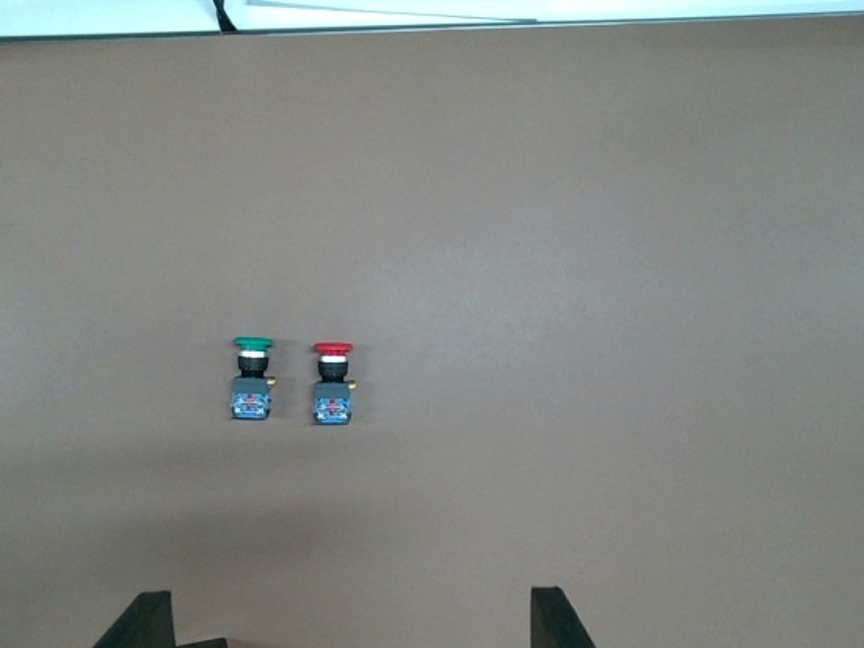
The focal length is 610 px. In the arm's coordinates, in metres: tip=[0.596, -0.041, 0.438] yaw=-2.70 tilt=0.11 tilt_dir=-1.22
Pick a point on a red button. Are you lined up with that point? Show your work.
Red button: pixel (333, 383)
Spot straight below the gripper: (373, 435)
Error right in the picture ≈ -0.039 m
Error up in the picture ≈ 0.054 m
Picture right, in the arm's axes = (cos(yaw), sin(yaw)) = (cos(-2.70), sin(-2.70)) = (-0.904, -0.427)
Picture up, in the arm's axes = (-sin(yaw), cos(yaw)) = (0.427, -0.904)
Move = error right · picture right + error up · picture up = -0.039 · (-0.904, -0.427) + 0.054 · (0.427, -0.904) = (0.058, -0.032) m
New position = tip + move = (0.596, -0.041) + (0.058, -0.032) = (0.654, -0.073) m
Length of the move = √(0.058² + (-0.032)²) = 0.066 m
Lined up (within 0.02 m)? 0.066 ≥ 0.02, so no
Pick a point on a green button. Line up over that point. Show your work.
Green button: pixel (253, 380)
Spot straight below the gripper: (373, 435)
Error right in the picture ≈ -0.114 m
Error up in the picture ≈ 0.057 m
Picture right, in the arm's axes = (cos(yaw), sin(yaw)) = (cos(-2.70), sin(-2.70)) = (-0.904, -0.427)
Picture up, in the arm's axes = (-sin(yaw), cos(yaw)) = (0.427, -0.904)
Move = error right · picture right + error up · picture up = -0.114 · (-0.904, -0.427) + 0.057 · (0.427, -0.904) = (0.127, -0.003) m
New position = tip + move = (0.596, -0.041) + (0.127, -0.003) = (0.723, -0.044) m
Length of the move = √(0.127² + (-0.003)²) = 0.127 m
Lined up before the move (within 0.02 m)? 0.127 ≥ 0.02, so no
